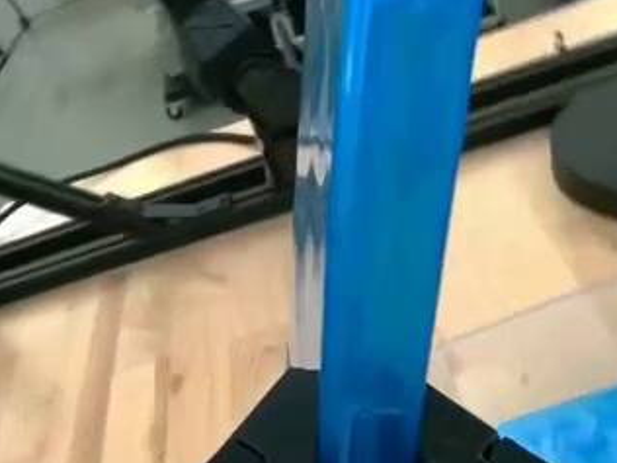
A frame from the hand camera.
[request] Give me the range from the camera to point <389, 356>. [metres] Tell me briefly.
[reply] Point <389, 356> has a depth from the camera of 0.068 m.
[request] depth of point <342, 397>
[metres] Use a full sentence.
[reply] The distance from the camera to point <342, 397> comes out to 0.069 m.
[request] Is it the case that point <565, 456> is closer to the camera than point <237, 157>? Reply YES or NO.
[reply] YES
